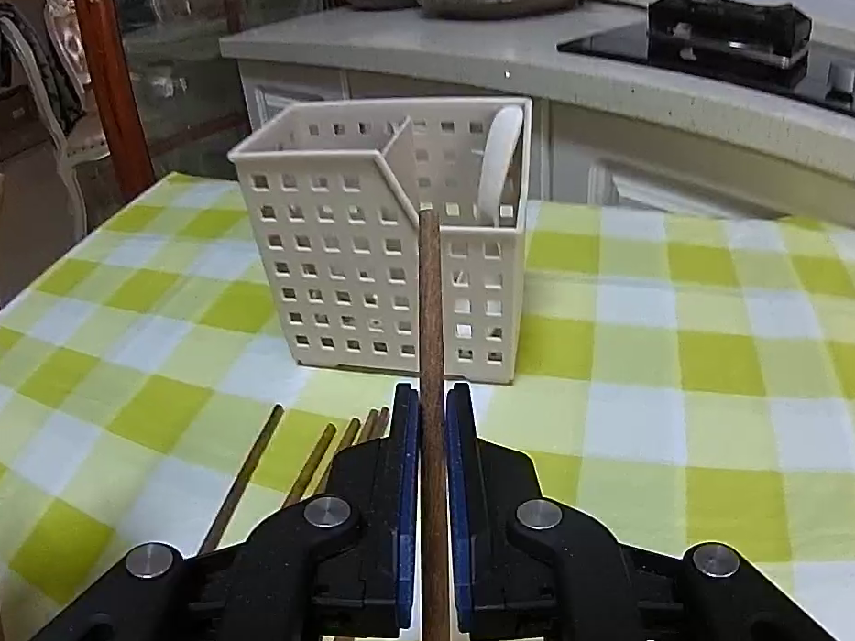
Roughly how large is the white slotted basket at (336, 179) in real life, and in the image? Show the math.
True span ≈ 16.1 cm
Edge pixels: (368, 369), (383, 100)
Apparent span = √((383 − 368)² + (369 − 100)²) = 269 px
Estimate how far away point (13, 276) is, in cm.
196.2
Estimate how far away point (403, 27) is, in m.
0.897
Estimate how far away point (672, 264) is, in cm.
41.5
